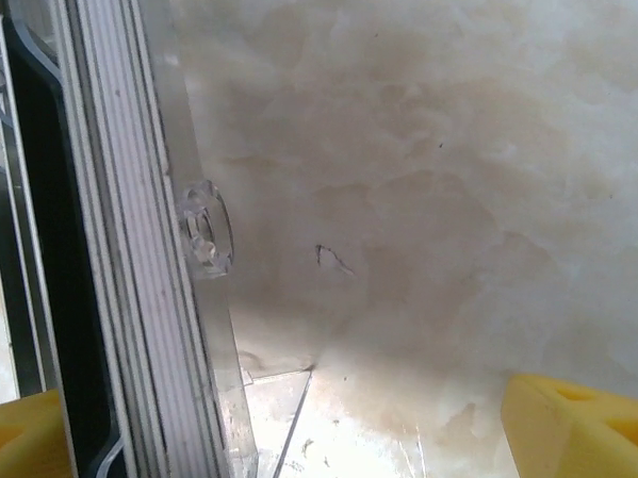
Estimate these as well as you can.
(1) From the camera's point of view, is pixel [545, 284] more than 200 mm away? (Y/N)
Solution: N
(2) depth of pixel [388, 298]
(Unit: mm)
Solution: Depth: 155 mm.
(3) Measure pixel [59, 404] to pixel [319, 142], straight line. (Unit: mm)
Solution: Approximately 117 mm.
